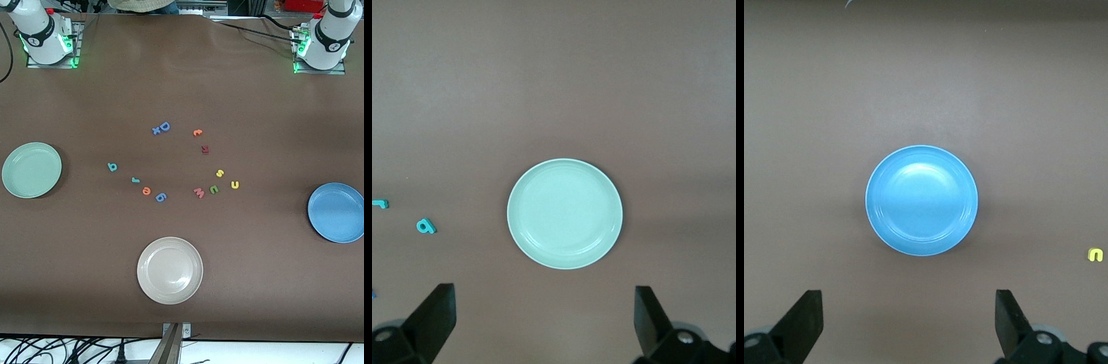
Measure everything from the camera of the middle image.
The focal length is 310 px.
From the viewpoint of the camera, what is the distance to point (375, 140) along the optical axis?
55.7 cm

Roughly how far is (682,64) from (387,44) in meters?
0.489

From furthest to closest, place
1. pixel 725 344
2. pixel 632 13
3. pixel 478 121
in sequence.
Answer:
pixel 725 344, pixel 478 121, pixel 632 13

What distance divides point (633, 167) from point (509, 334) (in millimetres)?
410

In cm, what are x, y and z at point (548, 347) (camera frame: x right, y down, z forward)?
(-1.1, 33.0, 60.6)

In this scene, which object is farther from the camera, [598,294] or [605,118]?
[598,294]

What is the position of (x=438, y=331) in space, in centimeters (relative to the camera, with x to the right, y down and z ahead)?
(-5.0, 6.4, 13.2)

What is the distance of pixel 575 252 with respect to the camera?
551mm

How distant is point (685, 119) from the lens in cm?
49.3

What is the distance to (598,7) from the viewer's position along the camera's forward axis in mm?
474

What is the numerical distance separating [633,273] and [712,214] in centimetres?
17.5

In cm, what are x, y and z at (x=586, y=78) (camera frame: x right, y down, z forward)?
(5.3, -17.1, 49.7)

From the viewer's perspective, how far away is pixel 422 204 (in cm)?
57.3

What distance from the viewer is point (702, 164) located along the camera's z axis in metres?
0.504

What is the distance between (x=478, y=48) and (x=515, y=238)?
326mm

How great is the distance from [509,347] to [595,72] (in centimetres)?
54.9

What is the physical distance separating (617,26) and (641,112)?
14.0 cm

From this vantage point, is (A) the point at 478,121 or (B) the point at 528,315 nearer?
(A) the point at 478,121

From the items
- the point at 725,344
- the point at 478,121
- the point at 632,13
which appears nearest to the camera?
the point at 632,13

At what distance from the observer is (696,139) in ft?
1.633

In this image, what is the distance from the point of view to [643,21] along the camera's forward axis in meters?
0.471

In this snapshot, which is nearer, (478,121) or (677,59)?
(677,59)

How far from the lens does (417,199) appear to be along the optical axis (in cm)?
57.2
